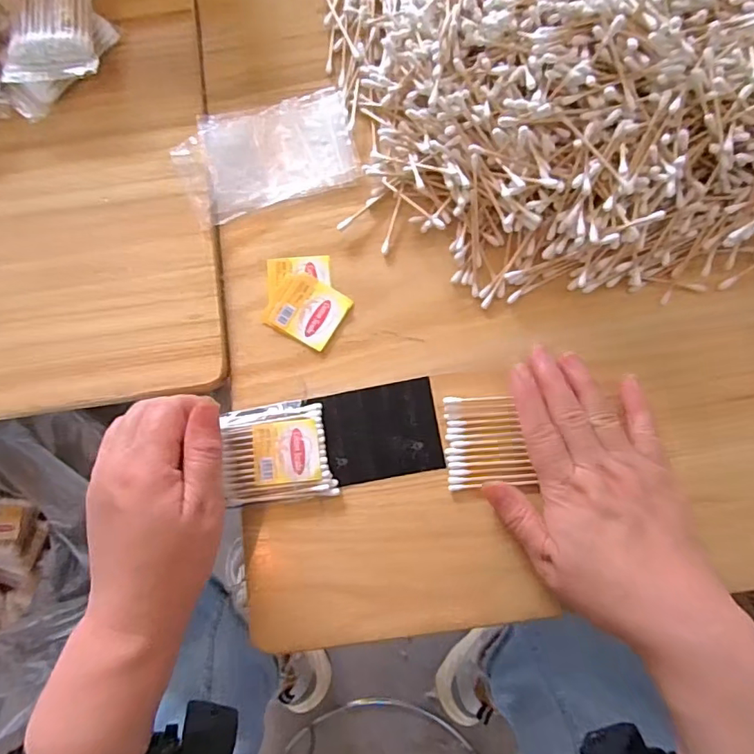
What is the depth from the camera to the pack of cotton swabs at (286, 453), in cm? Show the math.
Opposite edges: (222, 458), (326, 447)
Real span across the view: about 6.7 cm
Apparent span = sqrt((326 - 222)^2 + (458 - 447)^2) = 105 px
Focal length: about 520 px
Depth = focal length * real span / apparent span = 520 * 6.7 / 105 = 33.2 cm
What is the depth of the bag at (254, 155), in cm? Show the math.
Opposite edges: (180, 178), (349, 124)
Real span across the view: about 12.6 cm
Apparent span = sqrt((349 - 180)^2 + (178 - 124)^2) = 177 px
Depth = focal length * real span / apparent span = 520 * 12.6 / 177 = 37.0 cm
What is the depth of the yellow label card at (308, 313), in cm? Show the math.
Opposite edges: (276, 290), (338, 326)
Real span across the view: about 5.0 cm
Apparent span = sqrt((338 - 276)^2 + (326 - 290)^2) = 72 px
Depth = focal length * real span / apparent span = 520 * 5.0 / 72 = 36.1 cm
